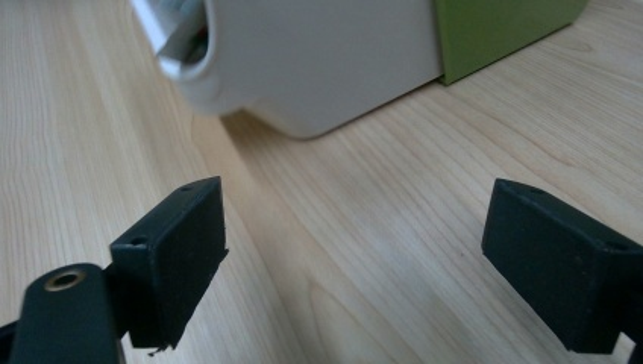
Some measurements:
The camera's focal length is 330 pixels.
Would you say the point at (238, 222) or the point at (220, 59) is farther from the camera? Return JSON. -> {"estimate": "point at (238, 222)"}
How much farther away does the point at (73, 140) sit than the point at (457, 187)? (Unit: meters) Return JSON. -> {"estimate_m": 0.031}
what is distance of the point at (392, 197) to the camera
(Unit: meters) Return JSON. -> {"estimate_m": 0.145}
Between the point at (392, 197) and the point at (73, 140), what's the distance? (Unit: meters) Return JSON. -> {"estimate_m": 0.171}
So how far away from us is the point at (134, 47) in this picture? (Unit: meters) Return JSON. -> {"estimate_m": 0.231}
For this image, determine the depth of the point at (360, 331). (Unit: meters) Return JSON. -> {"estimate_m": 0.113}
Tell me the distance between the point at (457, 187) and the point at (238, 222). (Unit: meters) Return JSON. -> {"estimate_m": 0.097}
